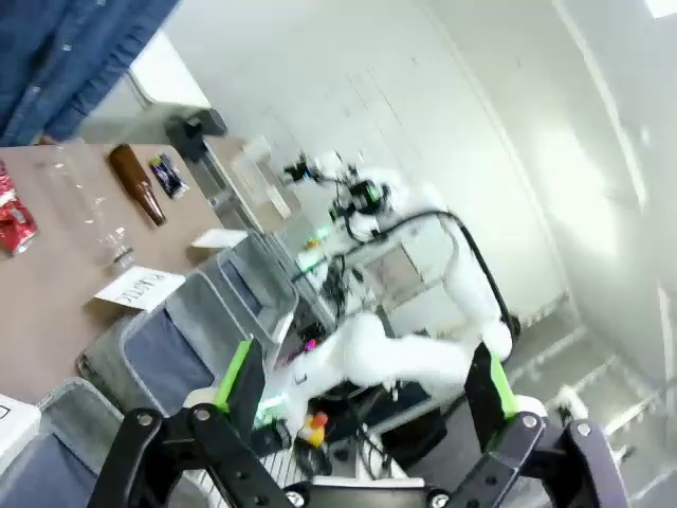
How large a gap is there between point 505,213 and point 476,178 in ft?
1.372

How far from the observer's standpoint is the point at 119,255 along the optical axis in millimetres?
601

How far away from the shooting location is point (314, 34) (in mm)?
2921

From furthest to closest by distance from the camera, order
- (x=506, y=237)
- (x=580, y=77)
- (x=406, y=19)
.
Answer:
(x=506, y=237)
(x=406, y=19)
(x=580, y=77)

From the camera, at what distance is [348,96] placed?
121.05 inches

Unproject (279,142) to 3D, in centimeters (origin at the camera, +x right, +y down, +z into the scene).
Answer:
(-51.6, -103.4, 324.9)

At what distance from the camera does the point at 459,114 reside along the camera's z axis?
3016 mm

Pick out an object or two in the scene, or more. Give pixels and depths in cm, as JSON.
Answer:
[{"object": "grey basket", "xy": [257, 283], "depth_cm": 101.1}, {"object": "crushed red can", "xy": [13, 218], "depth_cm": 36.4}, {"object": "black can", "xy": [169, 176], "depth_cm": 85.4}]

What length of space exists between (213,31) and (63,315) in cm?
335.3

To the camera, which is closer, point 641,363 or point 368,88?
point 641,363

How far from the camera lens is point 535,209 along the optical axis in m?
3.176

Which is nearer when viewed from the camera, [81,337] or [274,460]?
[81,337]

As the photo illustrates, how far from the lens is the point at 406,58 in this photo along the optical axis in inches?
115.39

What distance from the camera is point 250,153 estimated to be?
2229 mm

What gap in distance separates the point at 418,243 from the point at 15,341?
3.188m

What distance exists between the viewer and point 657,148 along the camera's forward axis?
1.341 metres

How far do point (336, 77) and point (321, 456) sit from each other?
291.0 centimetres

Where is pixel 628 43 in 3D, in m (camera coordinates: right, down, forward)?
(1.302, -0.967, 1.156)
